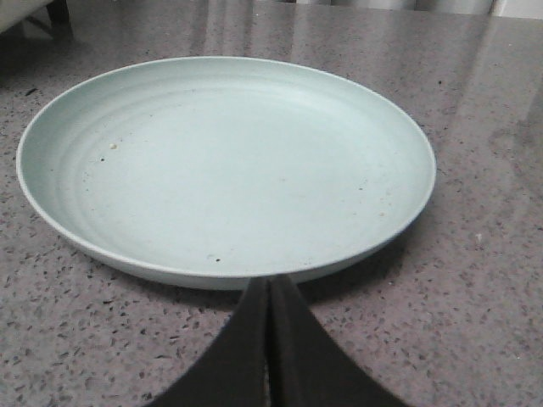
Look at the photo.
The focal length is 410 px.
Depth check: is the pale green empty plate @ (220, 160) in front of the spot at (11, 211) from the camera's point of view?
nope
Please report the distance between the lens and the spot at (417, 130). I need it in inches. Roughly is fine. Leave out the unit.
9
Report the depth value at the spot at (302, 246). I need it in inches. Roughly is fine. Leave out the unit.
7
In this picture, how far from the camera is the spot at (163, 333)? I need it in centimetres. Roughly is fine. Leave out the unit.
15
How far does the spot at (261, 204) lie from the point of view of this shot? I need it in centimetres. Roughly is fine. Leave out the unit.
21
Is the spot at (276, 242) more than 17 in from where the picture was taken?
nope
